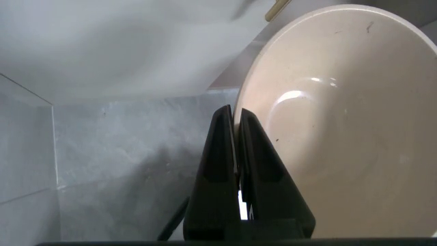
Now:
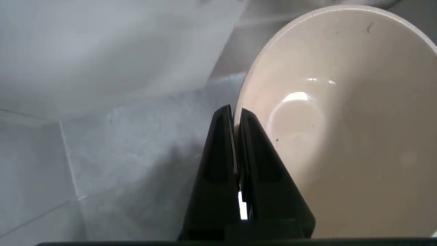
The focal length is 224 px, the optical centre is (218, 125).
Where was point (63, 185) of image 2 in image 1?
[46, 171]
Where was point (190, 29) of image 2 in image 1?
[219, 39]
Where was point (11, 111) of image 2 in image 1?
[24, 85]
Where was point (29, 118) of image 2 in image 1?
[33, 96]
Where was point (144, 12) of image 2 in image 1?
[193, 18]
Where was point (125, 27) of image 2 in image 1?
[171, 27]
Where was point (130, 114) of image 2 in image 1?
[124, 110]
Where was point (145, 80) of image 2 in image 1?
[158, 78]
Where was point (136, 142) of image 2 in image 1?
[126, 138]
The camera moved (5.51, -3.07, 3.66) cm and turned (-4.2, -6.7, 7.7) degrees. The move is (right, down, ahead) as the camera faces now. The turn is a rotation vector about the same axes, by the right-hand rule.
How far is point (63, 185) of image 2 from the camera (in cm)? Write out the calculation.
Same point in image 1: (46, 171)
Lens distortion: small
Without the rotation = (46, 171) rotated by (4.2, 6.7, -7.7) degrees = (92, 170)
Disparity in x = 92 - 63 = 29 px
Pixels from centre = 92 - 218 = -126 px
Depth = (focal length · move right - pixels from centre · move ahead) / disparity = (224 · 5.51 - (-126) · 3.66) / 29 = (1234.24 - (-461.16)) / 29 = 1695.4 / 29 = 58.5 cm
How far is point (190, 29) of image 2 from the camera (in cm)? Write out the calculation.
Same point in image 1: (219, 39)
Lens distortion: small
Without the rotation = (219, 39) rotated by (4.2, 6.7, -7.7) degrees = (233, 18)
Disparity in x = 233 - 190 = 43 px
Pixels from centre = 233 - 218 = 15 px
Depth = (focal length · move right - pixels from centre · move ahead) / disparity = (224 · 5.51 - 15 · 3.66) / 43 = (1234.24 - 54.9) / 43 = 1179.34 / 43 = 27.4 cm
